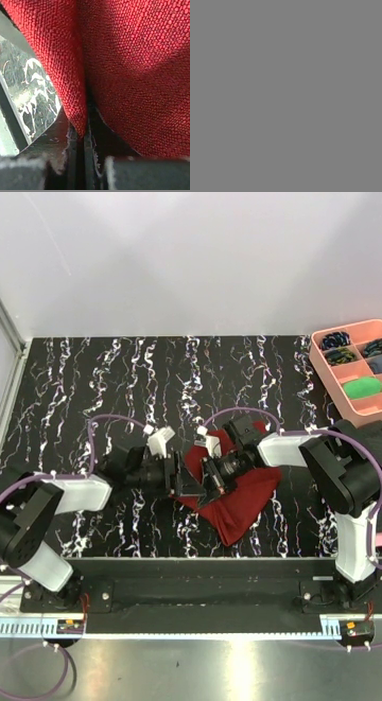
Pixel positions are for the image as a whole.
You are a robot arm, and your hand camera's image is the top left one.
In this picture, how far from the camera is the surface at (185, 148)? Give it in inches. 4.1 inches from the camera.
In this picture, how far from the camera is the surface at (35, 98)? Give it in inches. 8.6 inches from the camera.
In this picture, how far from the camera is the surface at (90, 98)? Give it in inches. 5.1 inches from the camera.
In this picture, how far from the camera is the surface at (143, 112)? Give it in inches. 4.4 inches from the camera.
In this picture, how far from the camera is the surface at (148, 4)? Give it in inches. 3.7 inches from the camera.
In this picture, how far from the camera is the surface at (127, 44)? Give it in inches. 4.1 inches from the camera.
